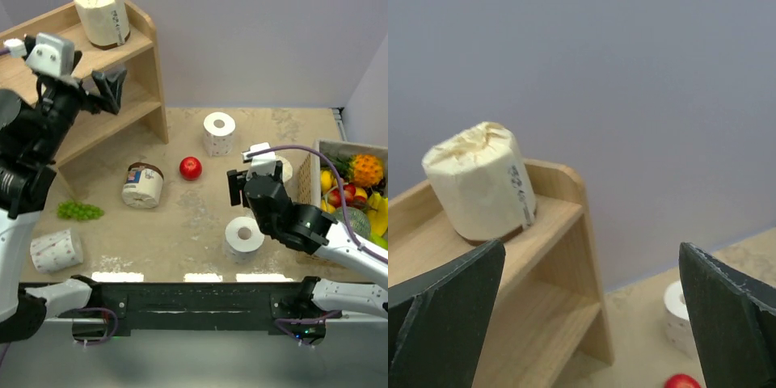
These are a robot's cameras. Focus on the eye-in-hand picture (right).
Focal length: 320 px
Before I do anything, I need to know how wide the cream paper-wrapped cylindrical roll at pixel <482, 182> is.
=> ~10.3 centimeters
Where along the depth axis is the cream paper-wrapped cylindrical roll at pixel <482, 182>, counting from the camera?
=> ~33.7 centimeters
